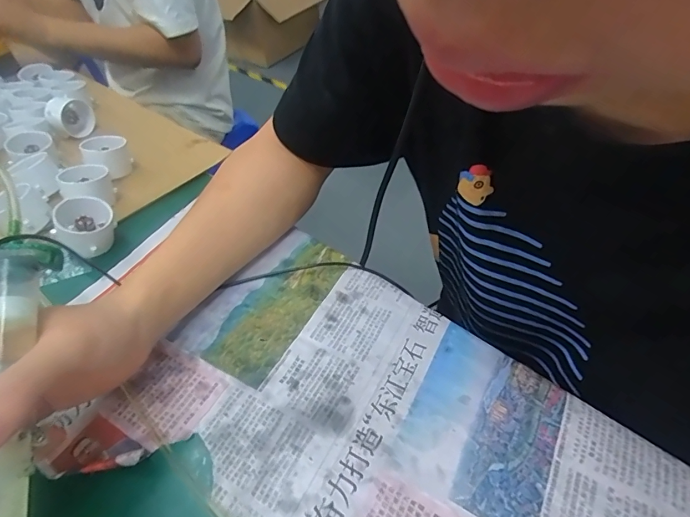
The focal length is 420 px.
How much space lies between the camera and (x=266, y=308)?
0.345 m

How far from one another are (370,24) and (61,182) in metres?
0.340

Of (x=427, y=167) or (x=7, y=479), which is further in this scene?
(x=427, y=167)

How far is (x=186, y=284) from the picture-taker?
30.9 centimetres

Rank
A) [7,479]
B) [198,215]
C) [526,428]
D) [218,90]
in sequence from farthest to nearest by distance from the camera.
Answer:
[218,90] > [198,215] > [526,428] > [7,479]

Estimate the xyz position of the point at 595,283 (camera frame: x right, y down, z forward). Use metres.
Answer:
(0.159, 0.016, 0.282)

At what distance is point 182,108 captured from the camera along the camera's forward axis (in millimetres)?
992

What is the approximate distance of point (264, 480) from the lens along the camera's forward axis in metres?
0.250

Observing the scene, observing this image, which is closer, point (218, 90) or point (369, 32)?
point (369, 32)

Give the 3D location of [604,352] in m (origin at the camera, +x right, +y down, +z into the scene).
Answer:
(0.171, 0.063, 0.294)

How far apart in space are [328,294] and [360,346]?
0.185 feet

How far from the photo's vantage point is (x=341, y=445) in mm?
264

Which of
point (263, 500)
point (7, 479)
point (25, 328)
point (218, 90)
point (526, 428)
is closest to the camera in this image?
point (7, 479)

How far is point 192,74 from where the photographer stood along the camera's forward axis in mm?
982

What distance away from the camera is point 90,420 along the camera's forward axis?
0.278m

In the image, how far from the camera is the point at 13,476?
0.185 meters

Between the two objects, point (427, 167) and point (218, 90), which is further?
point (218, 90)

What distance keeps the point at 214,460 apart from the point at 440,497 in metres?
0.138

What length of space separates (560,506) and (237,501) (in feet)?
0.596

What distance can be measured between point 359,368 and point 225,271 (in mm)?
135

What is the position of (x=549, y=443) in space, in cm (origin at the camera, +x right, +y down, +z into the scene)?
(12.2, 11.2, 26.5)

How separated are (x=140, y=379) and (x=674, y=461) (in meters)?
0.343

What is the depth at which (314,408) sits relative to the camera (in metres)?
0.283
